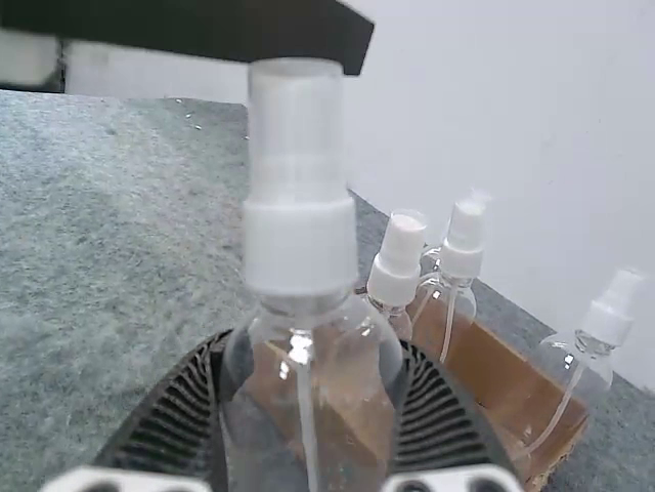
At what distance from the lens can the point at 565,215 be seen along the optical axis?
0.514 metres

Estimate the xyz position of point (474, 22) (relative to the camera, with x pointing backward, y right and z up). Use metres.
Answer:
(-0.520, 0.155, 0.252)

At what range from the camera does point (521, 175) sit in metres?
0.534

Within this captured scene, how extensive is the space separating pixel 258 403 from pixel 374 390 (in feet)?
0.082

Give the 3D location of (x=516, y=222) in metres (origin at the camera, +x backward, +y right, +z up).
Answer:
(-0.550, 0.214, 0.029)

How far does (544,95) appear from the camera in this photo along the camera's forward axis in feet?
1.626

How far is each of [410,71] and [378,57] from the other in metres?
0.051

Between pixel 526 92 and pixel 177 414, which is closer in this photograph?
pixel 177 414

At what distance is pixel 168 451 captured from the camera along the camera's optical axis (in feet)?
0.276

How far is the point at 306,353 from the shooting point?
3.78 inches

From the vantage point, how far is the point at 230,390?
0.336ft

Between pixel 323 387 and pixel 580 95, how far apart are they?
48.9cm

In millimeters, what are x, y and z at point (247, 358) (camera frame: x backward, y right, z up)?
(-100, -19, -24)

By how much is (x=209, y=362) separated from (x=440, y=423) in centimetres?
5.3

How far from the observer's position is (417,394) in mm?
100

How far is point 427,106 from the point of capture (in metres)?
0.584

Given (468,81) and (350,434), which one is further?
(468,81)

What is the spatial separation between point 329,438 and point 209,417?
0.083ft

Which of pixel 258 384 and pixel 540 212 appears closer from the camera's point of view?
pixel 258 384

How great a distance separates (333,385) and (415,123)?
1.797ft

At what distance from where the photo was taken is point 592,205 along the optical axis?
494mm
